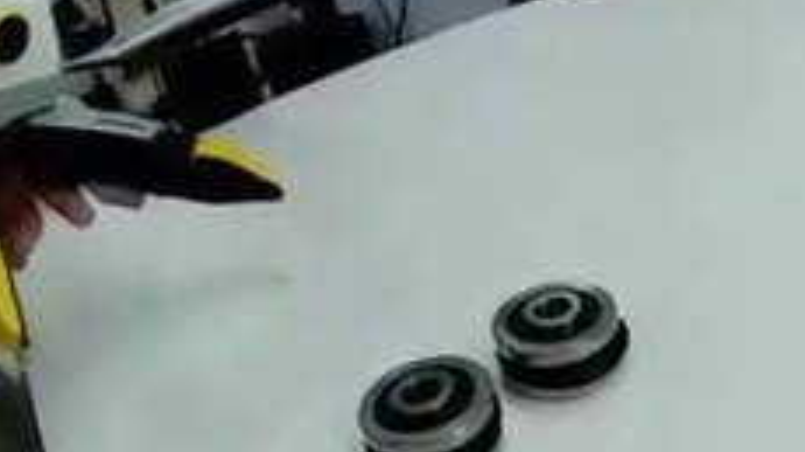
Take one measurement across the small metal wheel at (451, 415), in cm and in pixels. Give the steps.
True size ≈ 4.0 cm
Edges: (366, 444), (499, 399)
Size in the image = √((499 − 366)² + (444 − 399)²) = 140 px
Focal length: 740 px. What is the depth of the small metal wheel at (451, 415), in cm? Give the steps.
Depth = focal length × true size / size in the image = 740 × 4.0 / 140 = 21.1 cm
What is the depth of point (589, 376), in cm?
22.6
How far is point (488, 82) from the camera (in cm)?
55.3
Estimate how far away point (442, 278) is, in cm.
31.5
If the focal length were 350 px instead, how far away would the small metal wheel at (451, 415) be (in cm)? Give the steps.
Depth = focal length × true size / size in the image = 350 × 4.0 / 140 = 10.0 cm
